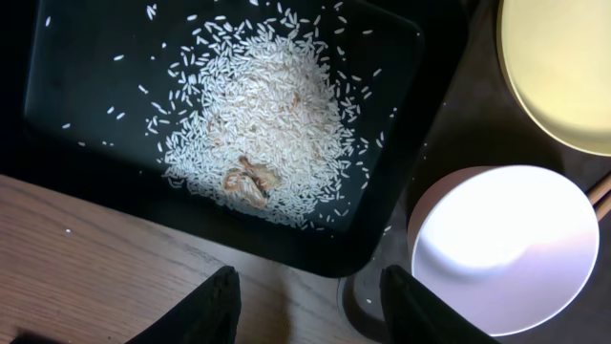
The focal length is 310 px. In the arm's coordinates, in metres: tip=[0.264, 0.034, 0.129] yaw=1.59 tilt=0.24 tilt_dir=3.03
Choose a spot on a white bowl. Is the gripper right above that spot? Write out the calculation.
White bowl: pixel (503, 225)
Going straight down, the gripper lands at: (300, 178)
Error right in the image ~ 0.159 m
Error up in the image ~ -0.037 m
Image right, in the arm's axes = (cos(yaw), sin(yaw)) = (cos(1.59), sin(1.59)) = (-0.019, 1.000)
Image up, in the arm's axes = (-sin(yaw), cos(yaw)) = (-1.000, -0.019)
Move = error right * image right + error up * image up = 0.159 * (-0.019, 1.000) + (-0.037) * (-1.000, -0.019) = (0.034, 0.160) m
Target = tip + move = (0.264, 0.034) + (0.034, 0.160) = (0.298, 0.194) m
Length of the move = sqrt(0.034**2 + 0.160**2) = 0.164 m
Lined up (within 0.02 m)? 0.164 >= 0.02, so no
